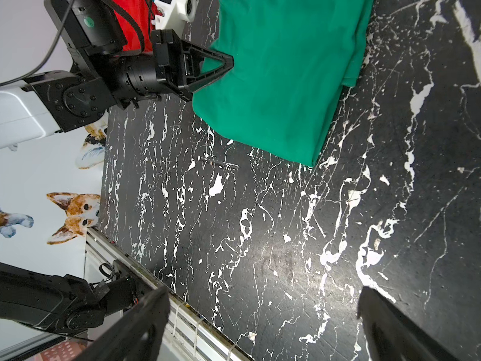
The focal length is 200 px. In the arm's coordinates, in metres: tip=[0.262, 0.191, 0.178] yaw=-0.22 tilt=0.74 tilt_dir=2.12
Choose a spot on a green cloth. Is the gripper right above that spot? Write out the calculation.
Green cloth: at (295, 43)
Where the gripper would land: (342, 236)
Error right in the picture ≈ -0.050 m
Error up in the picture ≈ 0.223 m
Picture right, in the arm's axes = (cos(yaw), sin(yaw)) = (cos(-0.22), sin(-0.22)) = (0.976, -0.218)
Picture up, in the arm's axes = (-sin(yaw), cos(yaw)) = (0.218, 0.976)
Move = error right * picture right + error up * picture up = -0.050 * (0.976, -0.218) + 0.223 * (0.218, 0.976) = (0.000, 0.229) m
Target = tip + move = (0.262, 0.191) + (0.000, 0.229) = (0.262, 0.420) m
Length of the move = sqrt(0.000^2 + 0.229^2) = 0.229 m
Lined up (within 0.02 m)? 0.229 >= 0.02, so no
